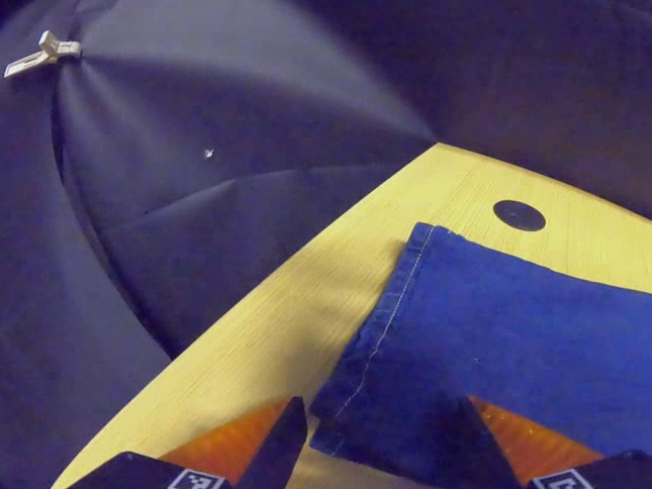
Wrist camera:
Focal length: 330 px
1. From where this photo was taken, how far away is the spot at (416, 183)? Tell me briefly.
Roughly 12.8 in from the viewpoint.
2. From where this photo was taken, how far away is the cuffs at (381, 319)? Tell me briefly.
Roughly 7.2 in from the viewpoint.
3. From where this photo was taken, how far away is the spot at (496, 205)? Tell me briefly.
Roughly 11.3 in from the viewpoint.
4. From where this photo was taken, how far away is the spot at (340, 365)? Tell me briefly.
Roughly 6.4 in from the viewpoint.
